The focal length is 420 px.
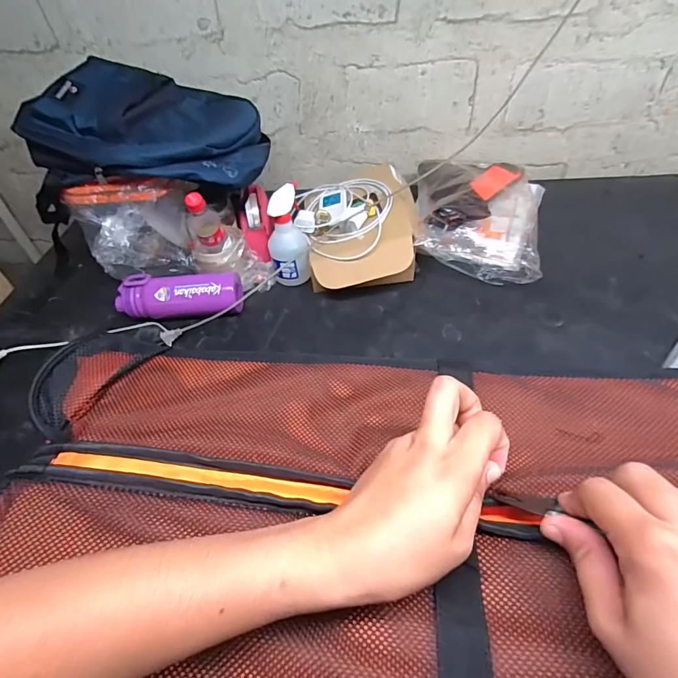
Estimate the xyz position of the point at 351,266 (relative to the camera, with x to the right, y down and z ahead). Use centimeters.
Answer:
(2.4, -13.5, 78.3)

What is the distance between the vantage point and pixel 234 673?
0.695 feet

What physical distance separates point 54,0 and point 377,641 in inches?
51.52

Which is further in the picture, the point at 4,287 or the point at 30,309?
the point at 4,287

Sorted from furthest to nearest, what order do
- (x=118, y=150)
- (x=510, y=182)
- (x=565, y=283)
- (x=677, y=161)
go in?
(x=677, y=161)
(x=510, y=182)
(x=565, y=283)
(x=118, y=150)

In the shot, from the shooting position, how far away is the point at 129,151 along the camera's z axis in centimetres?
70.1

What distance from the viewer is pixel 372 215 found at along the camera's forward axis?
0.832m

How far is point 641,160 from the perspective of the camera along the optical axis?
1.050m

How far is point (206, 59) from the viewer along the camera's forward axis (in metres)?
0.977

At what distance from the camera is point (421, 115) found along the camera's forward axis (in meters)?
1.028

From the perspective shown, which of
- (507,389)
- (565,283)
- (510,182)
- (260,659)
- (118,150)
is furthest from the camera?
(510,182)

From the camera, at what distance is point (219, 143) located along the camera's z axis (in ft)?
2.486

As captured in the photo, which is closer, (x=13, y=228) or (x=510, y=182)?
(x=510, y=182)

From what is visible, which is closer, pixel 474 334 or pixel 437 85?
pixel 474 334

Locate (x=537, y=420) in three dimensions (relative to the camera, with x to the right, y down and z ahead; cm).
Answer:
(14.3, 5.9, 30.3)

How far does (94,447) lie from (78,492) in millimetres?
39

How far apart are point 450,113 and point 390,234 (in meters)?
0.451

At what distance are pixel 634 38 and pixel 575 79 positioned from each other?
0.393ft

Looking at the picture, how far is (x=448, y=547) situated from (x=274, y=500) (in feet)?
0.362

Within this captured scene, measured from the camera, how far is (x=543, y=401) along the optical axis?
312 mm

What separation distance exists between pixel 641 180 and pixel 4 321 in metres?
1.479

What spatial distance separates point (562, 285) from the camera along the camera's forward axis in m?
0.796

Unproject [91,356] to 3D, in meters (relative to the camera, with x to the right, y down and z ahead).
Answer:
(-0.208, 0.015, 0.352)
